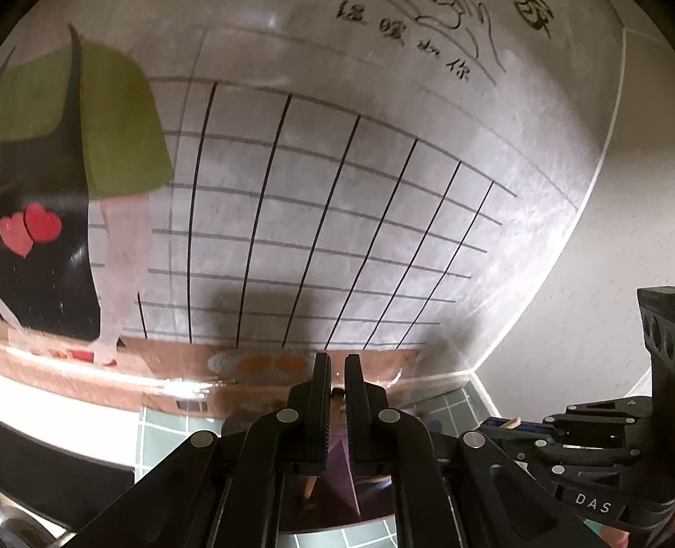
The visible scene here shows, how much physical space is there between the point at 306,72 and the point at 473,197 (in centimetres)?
15.0

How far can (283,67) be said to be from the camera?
112 millimetres

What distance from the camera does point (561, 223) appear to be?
243 mm

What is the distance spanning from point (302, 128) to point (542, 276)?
33.5cm

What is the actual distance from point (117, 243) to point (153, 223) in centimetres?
3.3

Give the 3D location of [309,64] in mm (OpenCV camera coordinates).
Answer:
(-14, -111, 115)

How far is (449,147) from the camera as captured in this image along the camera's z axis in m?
0.163

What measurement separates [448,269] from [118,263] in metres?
0.261

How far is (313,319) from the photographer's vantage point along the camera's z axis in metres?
0.221

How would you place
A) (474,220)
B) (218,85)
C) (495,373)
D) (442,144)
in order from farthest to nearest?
(495,373) > (474,220) > (442,144) > (218,85)

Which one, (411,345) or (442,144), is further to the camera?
(411,345)

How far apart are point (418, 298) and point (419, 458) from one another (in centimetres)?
19.7

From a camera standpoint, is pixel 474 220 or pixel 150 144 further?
pixel 474 220

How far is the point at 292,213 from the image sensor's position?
0.165 meters

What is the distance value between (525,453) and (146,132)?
0.270 meters

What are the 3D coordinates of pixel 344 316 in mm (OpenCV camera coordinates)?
(6, 36, 230)

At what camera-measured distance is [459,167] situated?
0.174 m

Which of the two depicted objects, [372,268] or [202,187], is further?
[372,268]

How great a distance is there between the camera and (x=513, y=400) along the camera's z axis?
30.1 centimetres

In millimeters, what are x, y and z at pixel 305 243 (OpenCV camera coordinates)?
(-21, -20, 180)

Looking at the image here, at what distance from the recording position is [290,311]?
21.1 cm

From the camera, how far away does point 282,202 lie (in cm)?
15.9

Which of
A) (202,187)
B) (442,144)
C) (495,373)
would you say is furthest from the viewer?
(495,373)
